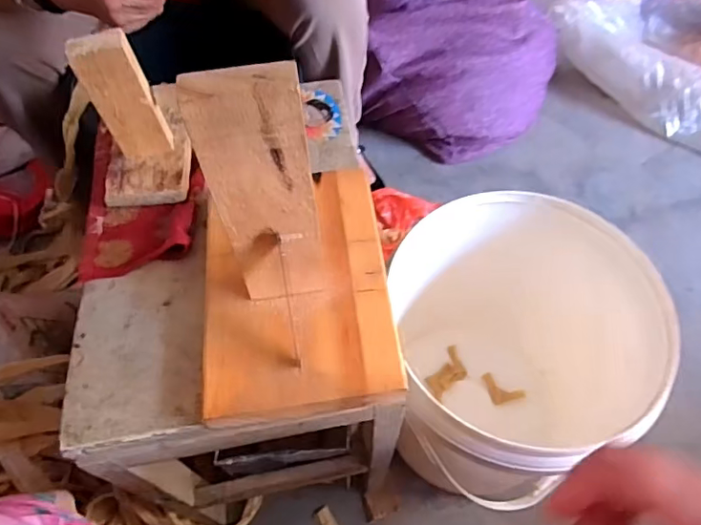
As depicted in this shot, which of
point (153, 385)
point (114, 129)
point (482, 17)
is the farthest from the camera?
point (482, 17)

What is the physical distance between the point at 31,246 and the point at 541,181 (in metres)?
1.01

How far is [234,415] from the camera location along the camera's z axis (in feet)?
1.21

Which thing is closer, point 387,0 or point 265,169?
point 265,169

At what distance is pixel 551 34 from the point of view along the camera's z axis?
3.506ft

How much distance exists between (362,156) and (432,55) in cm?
22.6

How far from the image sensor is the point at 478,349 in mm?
880

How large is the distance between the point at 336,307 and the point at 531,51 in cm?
84.7

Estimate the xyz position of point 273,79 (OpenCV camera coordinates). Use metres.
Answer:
(-0.036, -0.086, 0.256)

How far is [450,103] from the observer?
3.381 ft

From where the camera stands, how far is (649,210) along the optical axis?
1067mm

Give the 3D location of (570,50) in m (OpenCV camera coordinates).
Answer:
(0.486, -0.469, 1.195)

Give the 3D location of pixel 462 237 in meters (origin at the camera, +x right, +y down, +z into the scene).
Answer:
(0.132, -0.030, 0.639)

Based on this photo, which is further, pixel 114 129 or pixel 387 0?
pixel 387 0

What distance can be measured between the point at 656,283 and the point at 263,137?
1.589 feet

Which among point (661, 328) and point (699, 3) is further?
point (699, 3)

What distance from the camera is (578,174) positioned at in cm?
113.3

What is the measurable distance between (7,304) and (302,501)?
478 mm

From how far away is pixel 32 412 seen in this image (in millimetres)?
578

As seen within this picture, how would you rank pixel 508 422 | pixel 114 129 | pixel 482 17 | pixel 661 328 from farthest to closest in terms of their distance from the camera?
pixel 482 17 → pixel 508 422 → pixel 661 328 → pixel 114 129

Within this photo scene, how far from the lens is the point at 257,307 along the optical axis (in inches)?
15.85

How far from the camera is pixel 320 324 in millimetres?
398

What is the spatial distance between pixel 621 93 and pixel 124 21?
3.431ft
